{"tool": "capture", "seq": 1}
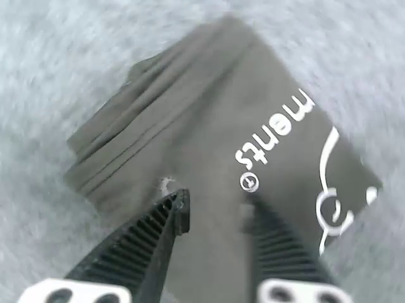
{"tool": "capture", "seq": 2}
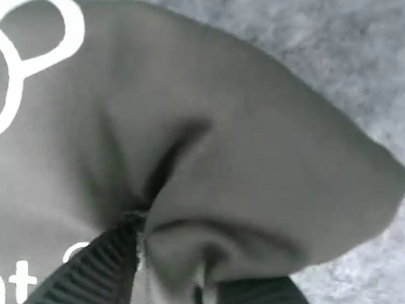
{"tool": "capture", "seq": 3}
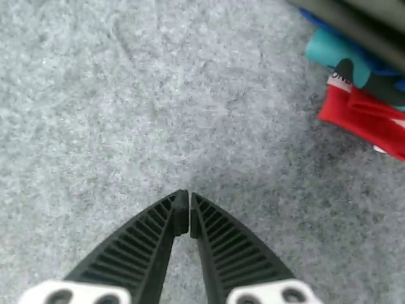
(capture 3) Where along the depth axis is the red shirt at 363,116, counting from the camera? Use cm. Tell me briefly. That's 12.4 centimeters.
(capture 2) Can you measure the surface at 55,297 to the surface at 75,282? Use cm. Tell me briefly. About 0.6 centimeters.
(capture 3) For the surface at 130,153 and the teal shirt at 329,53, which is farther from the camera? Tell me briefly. My answer is the surface at 130,153.
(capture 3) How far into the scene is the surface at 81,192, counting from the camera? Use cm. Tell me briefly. The surface at 81,192 sits about 14.2 centimeters away.
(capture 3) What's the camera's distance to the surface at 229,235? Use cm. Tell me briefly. Somewhere near 9.9 centimeters.
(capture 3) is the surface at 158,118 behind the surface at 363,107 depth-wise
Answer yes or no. Yes.
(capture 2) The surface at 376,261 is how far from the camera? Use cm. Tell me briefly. Maybe 13.0 centimeters.
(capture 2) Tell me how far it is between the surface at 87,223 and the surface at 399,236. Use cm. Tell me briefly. Around 10.4 centimeters, point to point.
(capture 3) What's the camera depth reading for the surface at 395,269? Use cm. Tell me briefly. Roughly 13.0 centimeters from the viewpoint.
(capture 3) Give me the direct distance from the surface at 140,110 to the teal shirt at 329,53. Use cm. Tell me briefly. approx 8.9 centimeters
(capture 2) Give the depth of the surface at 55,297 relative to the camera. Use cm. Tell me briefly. 8.5 centimeters.
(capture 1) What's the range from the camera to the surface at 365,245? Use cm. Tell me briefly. I'd estimate 20.7 centimeters.
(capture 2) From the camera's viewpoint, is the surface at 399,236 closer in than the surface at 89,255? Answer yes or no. No.
